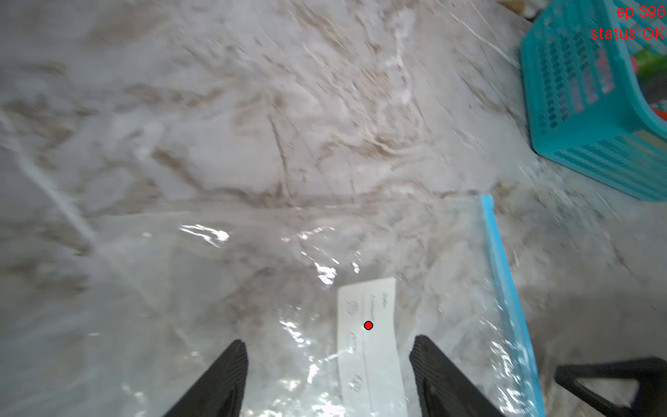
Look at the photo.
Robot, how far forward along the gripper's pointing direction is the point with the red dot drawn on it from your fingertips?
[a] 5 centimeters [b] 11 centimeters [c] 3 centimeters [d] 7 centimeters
[d] 7 centimeters

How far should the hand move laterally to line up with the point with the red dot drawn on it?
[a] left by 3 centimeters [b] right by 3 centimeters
[b] right by 3 centimeters

